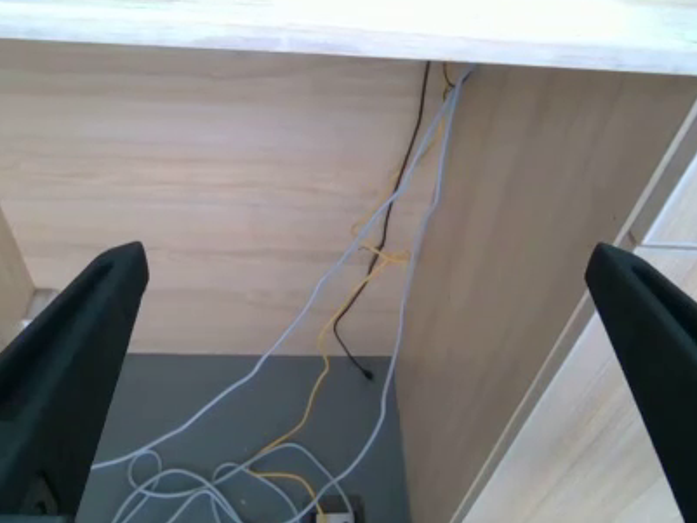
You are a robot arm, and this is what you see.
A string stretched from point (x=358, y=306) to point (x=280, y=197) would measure 314 millimeters.
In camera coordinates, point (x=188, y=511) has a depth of 1078 millimeters.
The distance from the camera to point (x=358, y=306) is 1213 millimeters.
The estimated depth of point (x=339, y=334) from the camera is 1276 millimeters.
